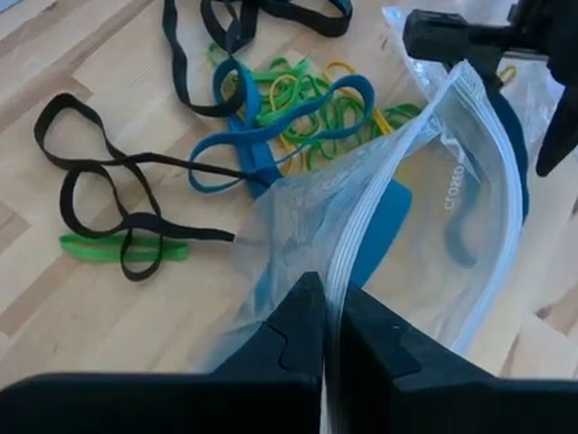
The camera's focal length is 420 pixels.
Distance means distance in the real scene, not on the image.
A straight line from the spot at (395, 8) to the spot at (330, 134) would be 0.168m long.
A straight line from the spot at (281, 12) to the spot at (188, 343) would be 0.291m long.
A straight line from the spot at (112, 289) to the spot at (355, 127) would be 0.215m long.
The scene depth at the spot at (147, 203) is 0.296m.
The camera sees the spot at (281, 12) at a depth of 0.375m.
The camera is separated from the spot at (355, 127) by 0.336m.
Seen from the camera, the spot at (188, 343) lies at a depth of 0.267m.
